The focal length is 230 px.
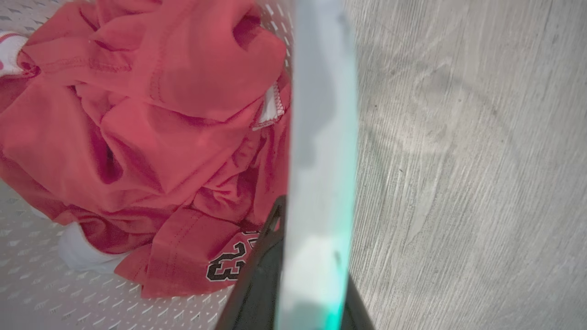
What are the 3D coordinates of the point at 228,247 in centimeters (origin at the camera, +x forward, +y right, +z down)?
(16.9, -4.7, 6.3)

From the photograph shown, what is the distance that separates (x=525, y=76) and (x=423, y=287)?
8.51 inches

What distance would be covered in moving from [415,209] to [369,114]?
10.1cm

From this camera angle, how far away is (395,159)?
0.206 meters

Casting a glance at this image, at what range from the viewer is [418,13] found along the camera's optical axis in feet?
0.596

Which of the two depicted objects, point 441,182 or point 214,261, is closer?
point 214,261

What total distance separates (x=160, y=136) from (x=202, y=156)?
0.089 feet

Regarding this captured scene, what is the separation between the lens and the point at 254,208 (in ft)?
0.580

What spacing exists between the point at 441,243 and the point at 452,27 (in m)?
0.195

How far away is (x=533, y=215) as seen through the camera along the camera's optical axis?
201mm

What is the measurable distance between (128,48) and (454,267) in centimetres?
32.6

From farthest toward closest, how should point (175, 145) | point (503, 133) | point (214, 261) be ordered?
1. point (503, 133)
2. point (214, 261)
3. point (175, 145)

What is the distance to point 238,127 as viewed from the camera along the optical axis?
0.465ft

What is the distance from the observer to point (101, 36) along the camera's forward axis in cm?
13.4

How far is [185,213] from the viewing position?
0.167 metres

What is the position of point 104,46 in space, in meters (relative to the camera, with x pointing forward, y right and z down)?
(0.135, -0.116, -0.073)

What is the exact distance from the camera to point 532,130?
18.9cm

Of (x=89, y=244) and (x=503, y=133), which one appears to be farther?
(x=503, y=133)

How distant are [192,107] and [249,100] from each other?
3.3 centimetres

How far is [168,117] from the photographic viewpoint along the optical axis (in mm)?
137

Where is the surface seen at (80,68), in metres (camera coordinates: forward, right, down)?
(0.134, -0.130, -0.059)

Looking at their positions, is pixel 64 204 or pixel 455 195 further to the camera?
pixel 455 195

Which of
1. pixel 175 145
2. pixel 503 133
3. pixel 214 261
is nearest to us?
pixel 175 145
